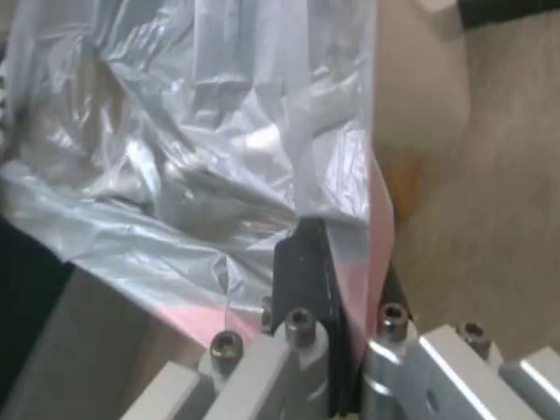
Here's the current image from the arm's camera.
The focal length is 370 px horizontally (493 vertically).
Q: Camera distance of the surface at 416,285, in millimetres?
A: 544
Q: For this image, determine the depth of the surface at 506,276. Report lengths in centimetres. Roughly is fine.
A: 49
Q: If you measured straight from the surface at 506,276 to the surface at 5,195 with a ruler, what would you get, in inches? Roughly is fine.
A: 21
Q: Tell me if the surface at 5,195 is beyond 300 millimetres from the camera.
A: nope
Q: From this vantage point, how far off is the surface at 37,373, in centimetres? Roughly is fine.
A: 45
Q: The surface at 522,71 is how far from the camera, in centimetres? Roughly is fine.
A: 60
